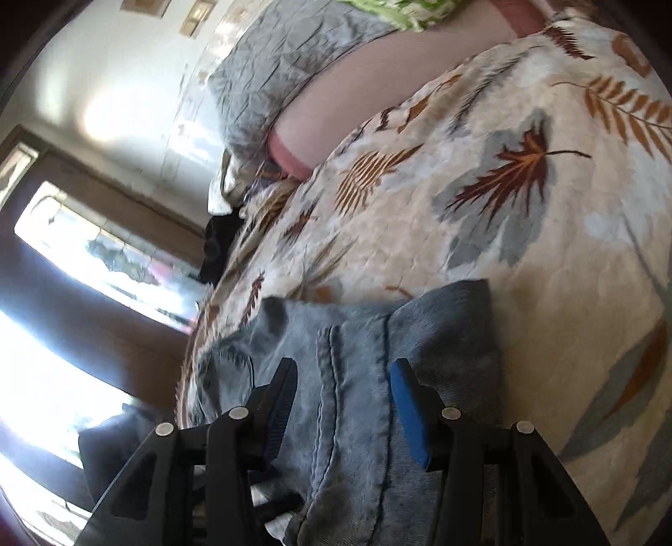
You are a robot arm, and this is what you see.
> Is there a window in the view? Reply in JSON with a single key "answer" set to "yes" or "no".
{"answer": "yes"}
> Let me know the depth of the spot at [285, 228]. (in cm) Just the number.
54.0
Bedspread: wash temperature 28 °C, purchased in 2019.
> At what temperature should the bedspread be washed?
28 °C
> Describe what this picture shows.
A black two-fingered gripper is at a piece of grey-blue denim clothing on a bed with a patterned cover, with pillows behind and bright windows to the left.
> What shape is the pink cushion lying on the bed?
It is a long, rounded shape, like a bolster.
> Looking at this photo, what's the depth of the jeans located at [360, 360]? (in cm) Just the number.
16.9
